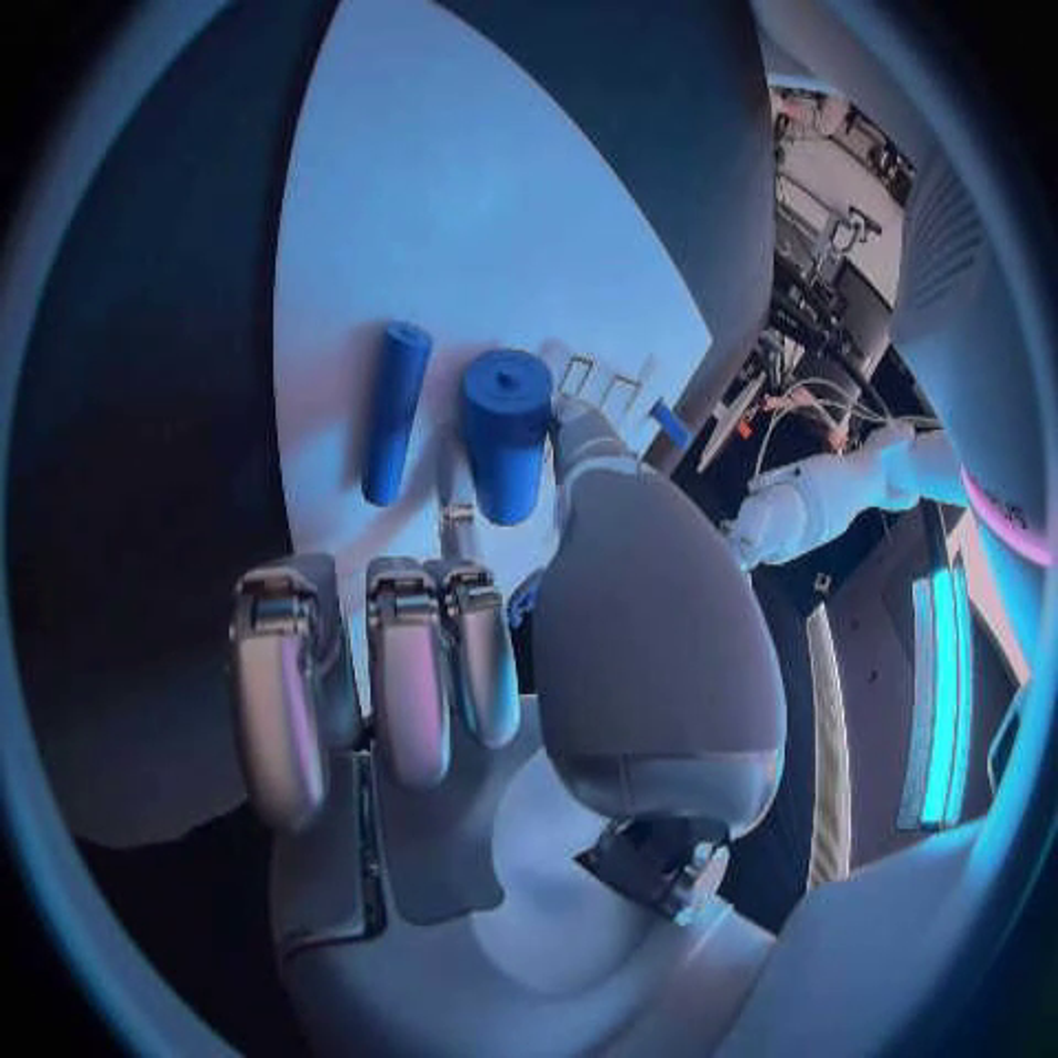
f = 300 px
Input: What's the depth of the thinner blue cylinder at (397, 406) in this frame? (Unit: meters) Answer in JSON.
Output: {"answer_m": 0.080}
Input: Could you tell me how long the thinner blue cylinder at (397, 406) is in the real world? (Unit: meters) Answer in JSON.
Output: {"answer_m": 0.050}
